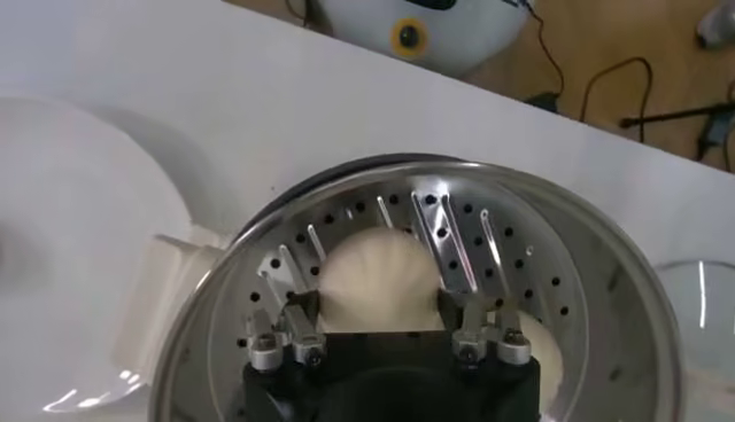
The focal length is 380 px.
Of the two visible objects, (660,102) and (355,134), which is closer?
(355,134)

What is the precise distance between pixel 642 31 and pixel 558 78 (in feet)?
0.967

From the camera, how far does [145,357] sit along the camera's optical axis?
21.1 cm

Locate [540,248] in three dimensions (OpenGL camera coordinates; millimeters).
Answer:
(122, -22, -270)

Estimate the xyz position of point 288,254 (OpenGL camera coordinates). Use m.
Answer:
(-0.055, -0.025, -0.256)

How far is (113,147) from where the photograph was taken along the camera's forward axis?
1.152ft

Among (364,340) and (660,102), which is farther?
(660,102)

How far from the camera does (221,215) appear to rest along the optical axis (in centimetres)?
39.1

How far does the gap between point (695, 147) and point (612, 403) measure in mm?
1312

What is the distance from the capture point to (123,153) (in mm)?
353

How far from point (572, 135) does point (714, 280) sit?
10.39 inches

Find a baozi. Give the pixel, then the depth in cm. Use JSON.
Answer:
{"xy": [376, 275], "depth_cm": 23.1}

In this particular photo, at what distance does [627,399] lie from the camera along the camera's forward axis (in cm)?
24.8

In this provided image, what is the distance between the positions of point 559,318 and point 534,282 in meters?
0.036

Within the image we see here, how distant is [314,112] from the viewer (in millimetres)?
380

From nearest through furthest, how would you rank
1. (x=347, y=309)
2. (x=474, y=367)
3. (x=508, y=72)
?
(x=474, y=367)
(x=347, y=309)
(x=508, y=72)

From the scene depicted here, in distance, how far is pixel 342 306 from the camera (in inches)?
9.01

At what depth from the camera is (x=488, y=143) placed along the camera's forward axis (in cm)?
39.8
